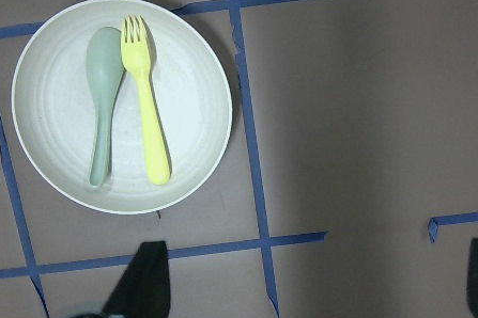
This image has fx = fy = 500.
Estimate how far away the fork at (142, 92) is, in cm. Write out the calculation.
Real span ≈ 15.8 cm
Opposite edges: (129, 16), (158, 183)
Span in pixels = sqrt((158 - 129)^2 + (183 - 16)^2) = 169 px
Depth = focal length * real span / span in pixels = 500 * 15.8 / 169 = 46.7 cm
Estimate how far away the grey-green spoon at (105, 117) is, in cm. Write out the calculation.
Real span ≈ 14.4 cm
Opposite edges: (105, 28), (105, 178)
Span in pixels = 178 - 28 = 150 px
Depth = focal length * real span / span in pixels = 500 * 14.4 / 150 = 48.0 cm
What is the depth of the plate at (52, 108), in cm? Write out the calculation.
Real span ≈ 19.9 cm
Opposite edges: (41, 26), (200, 184)
Span in pixels = sqrt((200 - 41)^2 + (184 - 26)^2) = 224 px
Depth = focal length * real span / span in pixels = 500 * 19.9 / 224 = 44.4 cm
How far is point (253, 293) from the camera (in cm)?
51.8
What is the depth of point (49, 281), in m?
0.514
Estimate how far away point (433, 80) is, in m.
0.473
